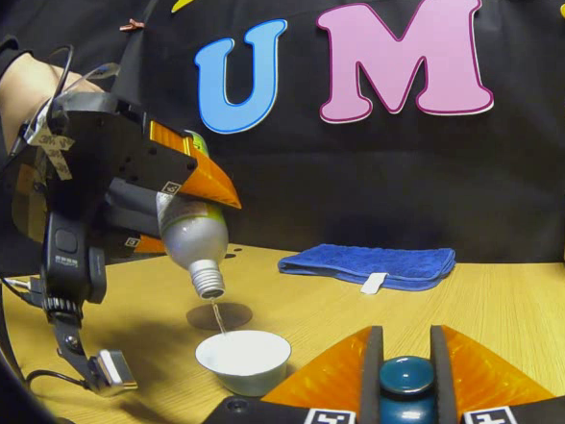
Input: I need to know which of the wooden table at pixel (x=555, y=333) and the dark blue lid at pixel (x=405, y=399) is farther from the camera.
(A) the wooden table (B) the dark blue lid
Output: A
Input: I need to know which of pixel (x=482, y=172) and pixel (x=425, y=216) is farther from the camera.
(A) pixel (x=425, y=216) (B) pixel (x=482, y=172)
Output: A
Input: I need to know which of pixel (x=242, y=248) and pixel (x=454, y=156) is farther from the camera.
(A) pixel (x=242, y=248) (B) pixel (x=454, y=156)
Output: A
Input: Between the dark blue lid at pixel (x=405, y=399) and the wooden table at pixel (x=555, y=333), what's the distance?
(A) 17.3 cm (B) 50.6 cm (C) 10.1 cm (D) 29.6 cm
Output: D
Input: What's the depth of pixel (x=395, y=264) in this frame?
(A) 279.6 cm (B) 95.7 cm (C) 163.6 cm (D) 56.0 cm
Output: D
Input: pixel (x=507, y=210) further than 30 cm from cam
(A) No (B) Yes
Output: B
